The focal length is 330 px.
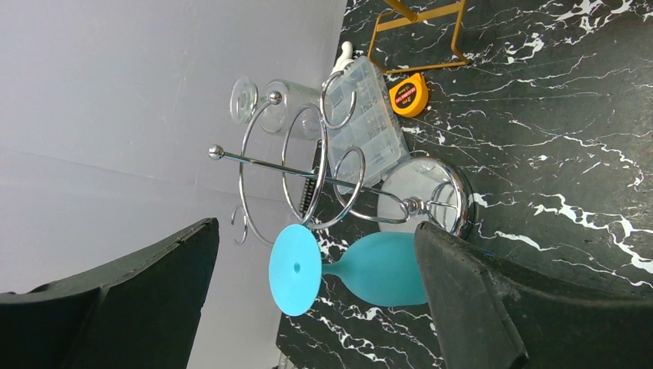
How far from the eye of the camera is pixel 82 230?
1.578ft

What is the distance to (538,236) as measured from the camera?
355mm

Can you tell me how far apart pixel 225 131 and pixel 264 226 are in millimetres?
197

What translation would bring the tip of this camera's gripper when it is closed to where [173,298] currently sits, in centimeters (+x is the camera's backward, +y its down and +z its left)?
(4.4, 1.8, 4.4)

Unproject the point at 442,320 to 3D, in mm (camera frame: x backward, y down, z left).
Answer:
(-116, 47, -43)

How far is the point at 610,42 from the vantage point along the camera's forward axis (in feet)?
1.083

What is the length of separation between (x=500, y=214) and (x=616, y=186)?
4.26 inches

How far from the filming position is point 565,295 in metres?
0.066

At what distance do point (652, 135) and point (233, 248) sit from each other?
1.927ft

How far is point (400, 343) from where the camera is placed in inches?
18.49

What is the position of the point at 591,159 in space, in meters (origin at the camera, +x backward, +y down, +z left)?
(-0.328, -0.028, -0.271)

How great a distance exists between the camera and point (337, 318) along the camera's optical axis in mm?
572

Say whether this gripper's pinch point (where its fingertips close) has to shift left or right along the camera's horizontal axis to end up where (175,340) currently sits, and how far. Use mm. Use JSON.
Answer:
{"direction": "left", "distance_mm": 44}

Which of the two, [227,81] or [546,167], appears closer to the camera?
[546,167]

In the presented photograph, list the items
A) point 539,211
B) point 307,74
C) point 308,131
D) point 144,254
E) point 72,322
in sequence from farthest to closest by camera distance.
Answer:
point 307,74 → point 308,131 → point 539,211 → point 144,254 → point 72,322

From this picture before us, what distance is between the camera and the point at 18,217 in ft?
1.438

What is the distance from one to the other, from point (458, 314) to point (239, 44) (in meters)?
0.583

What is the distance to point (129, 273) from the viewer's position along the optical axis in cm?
8.5

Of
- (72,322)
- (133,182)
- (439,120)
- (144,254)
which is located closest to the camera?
(72,322)

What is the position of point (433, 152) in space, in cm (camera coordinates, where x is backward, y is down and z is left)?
(-47.2, -5.0, -16.1)

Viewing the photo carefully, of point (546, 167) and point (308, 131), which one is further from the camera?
point (308, 131)

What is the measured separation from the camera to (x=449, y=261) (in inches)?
4.34

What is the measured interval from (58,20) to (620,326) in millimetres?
597

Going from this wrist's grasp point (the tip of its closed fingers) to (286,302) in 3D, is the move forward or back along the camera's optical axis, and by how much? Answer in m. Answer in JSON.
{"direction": "forward", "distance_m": 0.129}

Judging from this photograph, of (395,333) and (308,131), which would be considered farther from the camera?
(395,333)

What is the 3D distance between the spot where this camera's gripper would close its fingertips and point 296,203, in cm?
54.2

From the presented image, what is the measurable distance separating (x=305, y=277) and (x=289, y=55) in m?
0.488
